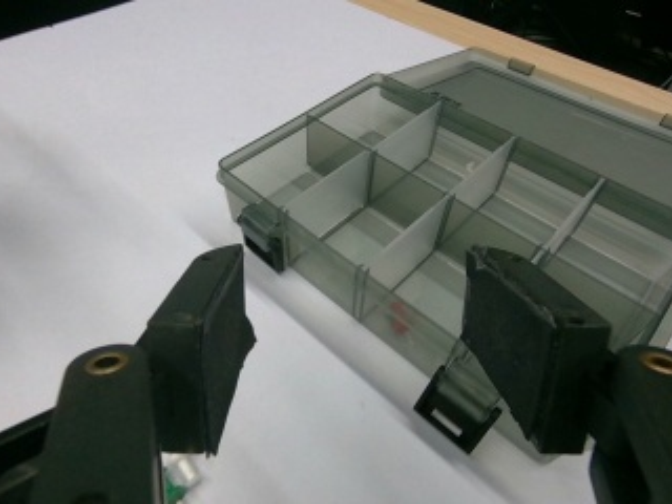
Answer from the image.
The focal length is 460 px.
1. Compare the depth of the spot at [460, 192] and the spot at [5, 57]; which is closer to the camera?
The spot at [460, 192].
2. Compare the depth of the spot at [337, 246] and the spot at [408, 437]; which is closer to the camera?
The spot at [408, 437].
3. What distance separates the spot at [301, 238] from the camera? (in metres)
0.20 metres.
